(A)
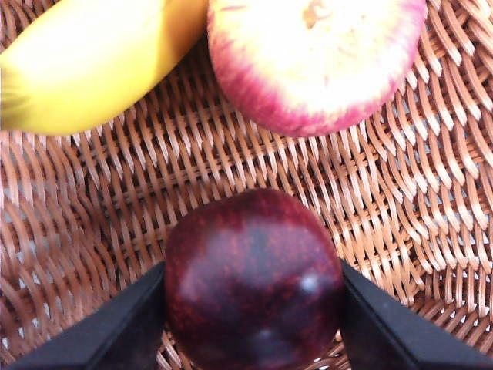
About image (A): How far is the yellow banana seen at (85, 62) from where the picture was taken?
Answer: 10.4 cm
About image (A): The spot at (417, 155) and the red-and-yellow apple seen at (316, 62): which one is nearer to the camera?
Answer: The red-and-yellow apple seen at (316, 62)
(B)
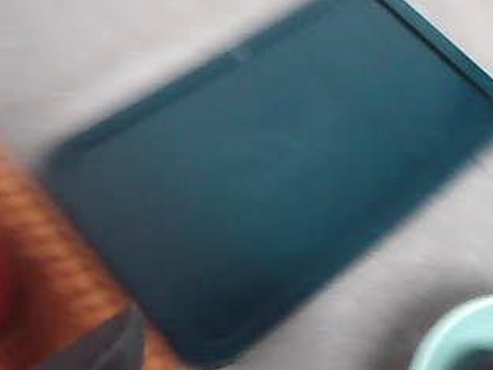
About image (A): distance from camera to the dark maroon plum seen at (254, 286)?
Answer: 9.1 cm
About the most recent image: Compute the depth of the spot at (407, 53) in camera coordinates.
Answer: 47.0 cm
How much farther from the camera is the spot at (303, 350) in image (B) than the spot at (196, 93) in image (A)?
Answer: 21.8 cm
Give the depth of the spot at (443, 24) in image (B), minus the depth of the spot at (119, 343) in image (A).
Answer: 40.2 cm
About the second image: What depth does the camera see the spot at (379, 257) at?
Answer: 40.3 cm
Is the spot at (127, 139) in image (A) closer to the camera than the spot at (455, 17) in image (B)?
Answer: Yes
